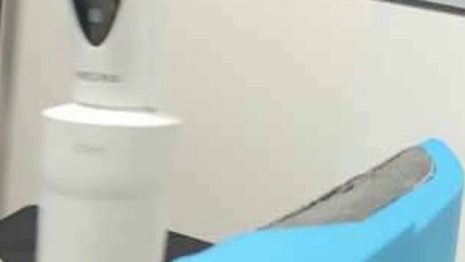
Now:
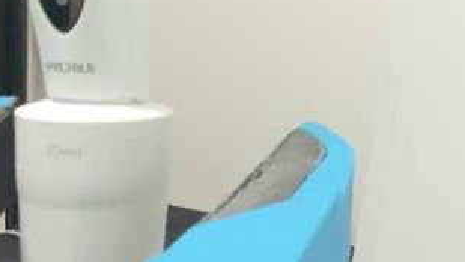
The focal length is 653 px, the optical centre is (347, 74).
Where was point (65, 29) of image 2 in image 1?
[96, 43]
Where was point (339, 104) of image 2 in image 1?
[307, 128]
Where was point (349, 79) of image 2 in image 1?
[319, 104]
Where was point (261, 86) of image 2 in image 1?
[231, 106]
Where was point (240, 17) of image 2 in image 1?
[214, 37]
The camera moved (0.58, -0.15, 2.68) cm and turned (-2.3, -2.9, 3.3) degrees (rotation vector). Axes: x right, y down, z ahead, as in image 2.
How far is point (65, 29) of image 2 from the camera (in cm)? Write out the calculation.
Match in image 1: (96, 43)
Lens distortion: small
Without the rotation = (96, 43) rotated by (2.3, 2.9, -3.3) degrees = (131, 31)
Disparity in x = 131 - 65 = 66 px
Pixels from centre = 131 - 347 = -216 px
Depth = (focal length · move right - pixels from centre · move ahead) / disparity = (653 · 0.58 - (-216) · 2.68) / 66 = (378.74 - (-578.88)) / 66 = 957.62 / 66 = 14.5 cm
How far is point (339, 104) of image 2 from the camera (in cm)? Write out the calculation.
Match in image 1: (307, 128)
Lens distortion: small
Without the rotation = (307, 128) rotated by (2.3, 2.9, -3.3) degrees = (343, 103)
Disparity in x = 343 - 339 = 4 px, too small to triangulate
Depth ≈ 107.3 cm
